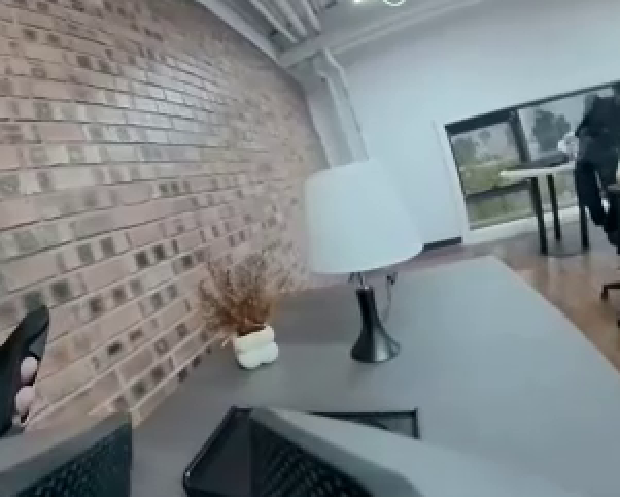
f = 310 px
farther from lens, the spot at 316,133 or the spot at 256,304 ... The spot at 316,133.
front-most of the spot at 31,17, the spot at 452,423 ... The spot at 452,423.
greater camera distance (the spot at 443,201, the spot at 46,361) ... The spot at 443,201.
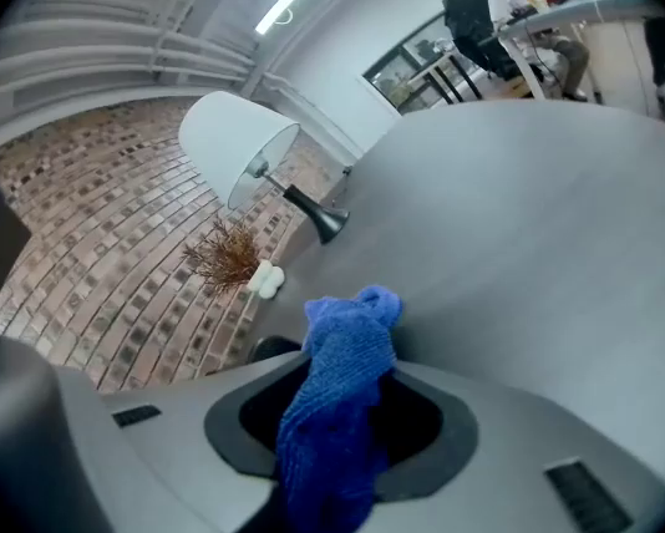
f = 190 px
farther from lens, the spot at 483,249 or the spot at 176,178 ... The spot at 176,178.
front-most of the spot at 186,294, the spot at 290,209 ... The spot at 186,294.
